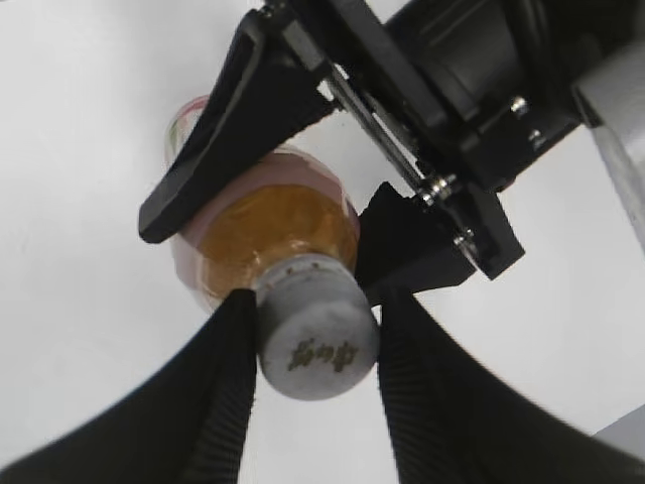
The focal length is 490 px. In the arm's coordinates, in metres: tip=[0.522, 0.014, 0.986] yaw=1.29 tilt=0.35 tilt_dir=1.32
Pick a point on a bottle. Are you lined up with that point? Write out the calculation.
Bottle: pixel (276, 234)
Spot straight below the gripper: (320, 327)
Error right in the image ~ -0.002 m
Error up in the image ~ 0.012 m
Image right, in the arm's axes = (cos(yaw), sin(yaw)) = (cos(1.29), sin(1.29)) = (0.277, 0.961)
Image up, in the arm's axes = (-sin(yaw), cos(yaw)) = (-0.961, 0.277)
Move = error right * image right + error up * image up = -0.002 * (0.277, 0.961) + 0.012 * (-0.961, 0.277) = (-0.012, 0.001) m
New position = tip + move = (0.522, 0.014) + (-0.012, 0.001) = (0.510, 0.015) m
Length of the move = sqrt((-0.012)**2 + 0.001**2) = 0.012 m
Lined up (within 0.02 m)? 0.012 < 0.02, so yes
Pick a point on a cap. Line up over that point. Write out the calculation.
Cap: pixel (316, 327)
Spot straight below the gripper: (320, 327)
Error right in the image ~ -0.006 m
Error up in the image ~ 0.009 m
Image right, in the arm's axes = (cos(yaw), sin(yaw)) = (cos(1.29), sin(1.29)) = (0.277, 0.961)
Image up, in the arm's axes = (-sin(yaw), cos(yaw)) = (-0.961, 0.277)
Move = error right * image right + error up * image up = -0.006 * (0.277, 0.961) + 0.009 * (-0.961, 0.277) = (-0.010, -0.003) m
New position = tip + move = (0.522, 0.014) + (-0.010, -0.003) = (0.512, 0.011) m
Length of the move = sqrt((-0.010)**2 + (-0.003)**2) = 0.010 m
Already lined up (within 0.02 m)? 0.010 < 0.02, so yes
